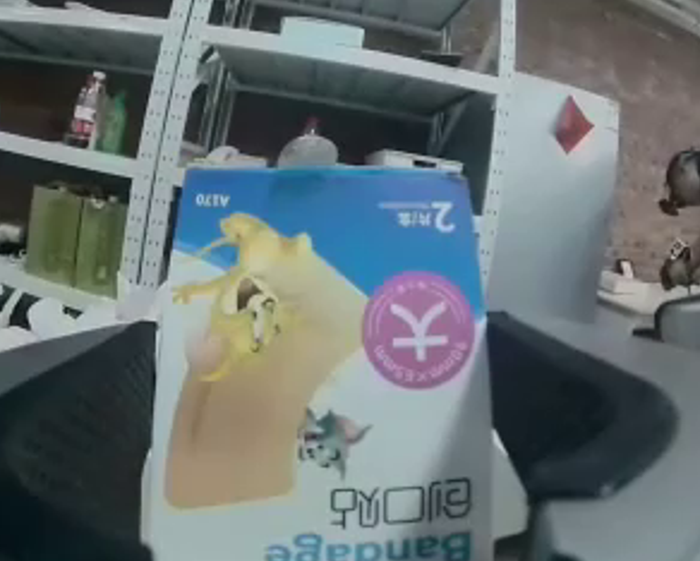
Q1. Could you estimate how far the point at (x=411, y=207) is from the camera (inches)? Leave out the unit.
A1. 3.7

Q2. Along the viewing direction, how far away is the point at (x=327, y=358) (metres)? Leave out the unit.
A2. 0.093

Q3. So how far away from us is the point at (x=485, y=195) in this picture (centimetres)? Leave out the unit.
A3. 104.0

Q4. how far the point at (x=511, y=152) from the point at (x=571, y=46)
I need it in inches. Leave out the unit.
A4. 49.2

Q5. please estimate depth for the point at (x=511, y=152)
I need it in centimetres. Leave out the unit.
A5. 106.8

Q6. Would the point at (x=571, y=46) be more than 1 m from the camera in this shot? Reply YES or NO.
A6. YES

